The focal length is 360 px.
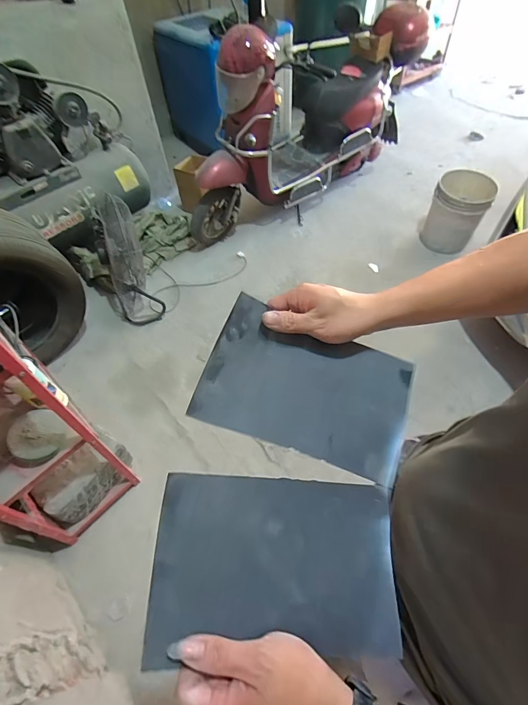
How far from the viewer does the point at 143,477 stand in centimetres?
139.0

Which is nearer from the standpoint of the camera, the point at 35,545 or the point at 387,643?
the point at 387,643

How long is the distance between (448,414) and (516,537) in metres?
1.46

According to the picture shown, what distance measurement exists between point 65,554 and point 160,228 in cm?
166.0

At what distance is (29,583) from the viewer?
1019mm

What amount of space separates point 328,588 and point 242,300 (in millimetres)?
285

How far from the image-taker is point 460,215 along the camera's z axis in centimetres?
179.8

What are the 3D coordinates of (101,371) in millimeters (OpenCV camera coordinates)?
(-743, 83, 1606)

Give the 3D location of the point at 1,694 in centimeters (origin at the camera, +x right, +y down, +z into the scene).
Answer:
(-51.5, 66.7, 71.0)

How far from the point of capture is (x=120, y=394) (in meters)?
1.57

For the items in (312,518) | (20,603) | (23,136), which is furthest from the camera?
(23,136)

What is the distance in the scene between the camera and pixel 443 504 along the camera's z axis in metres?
0.32

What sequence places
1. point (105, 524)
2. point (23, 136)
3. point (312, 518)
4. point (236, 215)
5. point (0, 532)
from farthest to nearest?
point (236, 215) > point (23, 136) > point (105, 524) > point (0, 532) > point (312, 518)

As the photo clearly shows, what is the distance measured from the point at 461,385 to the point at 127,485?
4.666 feet

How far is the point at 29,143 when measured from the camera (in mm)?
1503

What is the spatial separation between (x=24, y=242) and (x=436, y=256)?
2.02 metres

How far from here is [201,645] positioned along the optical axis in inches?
11.38

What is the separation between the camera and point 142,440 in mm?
1446

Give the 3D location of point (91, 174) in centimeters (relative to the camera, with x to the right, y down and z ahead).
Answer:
(-89.2, -91.9, 176.7)

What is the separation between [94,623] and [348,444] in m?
1.20

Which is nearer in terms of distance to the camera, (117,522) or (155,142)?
(117,522)

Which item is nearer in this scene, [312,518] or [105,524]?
[312,518]

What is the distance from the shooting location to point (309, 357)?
0.40 metres
